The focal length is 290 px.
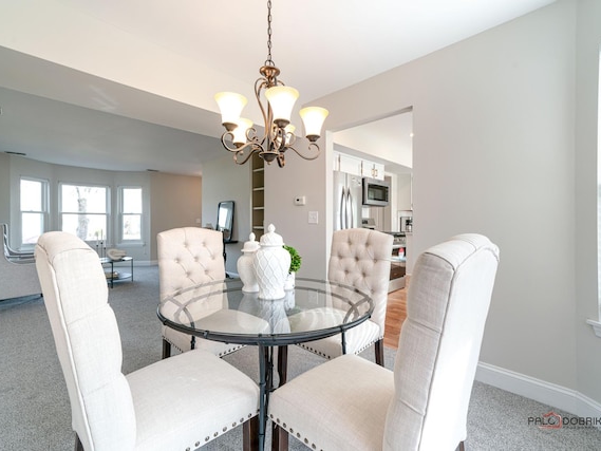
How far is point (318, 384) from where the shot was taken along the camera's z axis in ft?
3.56

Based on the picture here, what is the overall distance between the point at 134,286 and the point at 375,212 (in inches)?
173

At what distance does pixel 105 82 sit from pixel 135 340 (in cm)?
223

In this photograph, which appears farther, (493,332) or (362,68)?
(362,68)

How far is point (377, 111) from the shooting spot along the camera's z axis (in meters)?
2.69

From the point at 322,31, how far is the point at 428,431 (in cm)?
233

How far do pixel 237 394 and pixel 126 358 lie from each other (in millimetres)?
1796

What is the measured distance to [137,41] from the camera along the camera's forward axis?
2.13 metres

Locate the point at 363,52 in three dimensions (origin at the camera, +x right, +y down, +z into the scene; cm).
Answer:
(51, -140, 234)

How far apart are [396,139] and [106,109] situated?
13.6ft

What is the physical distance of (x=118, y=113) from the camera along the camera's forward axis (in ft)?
8.65

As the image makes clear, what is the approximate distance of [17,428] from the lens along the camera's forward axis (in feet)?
4.86

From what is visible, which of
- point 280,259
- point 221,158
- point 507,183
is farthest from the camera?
point 221,158

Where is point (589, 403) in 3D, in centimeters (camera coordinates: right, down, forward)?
(160, 99, 166)

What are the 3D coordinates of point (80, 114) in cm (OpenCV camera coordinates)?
(-279, -141, 356)

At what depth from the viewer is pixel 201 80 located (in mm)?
2523

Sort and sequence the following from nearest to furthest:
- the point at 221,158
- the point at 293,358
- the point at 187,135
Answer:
the point at 293,358 → the point at 187,135 → the point at 221,158

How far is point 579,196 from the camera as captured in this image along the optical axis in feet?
5.63

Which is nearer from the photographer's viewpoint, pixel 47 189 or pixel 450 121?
pixel 450 121

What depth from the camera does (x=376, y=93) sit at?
270cm

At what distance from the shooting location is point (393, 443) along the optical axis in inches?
29.7

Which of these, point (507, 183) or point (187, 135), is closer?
point (507, 183)

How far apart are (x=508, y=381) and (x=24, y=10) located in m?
3.85
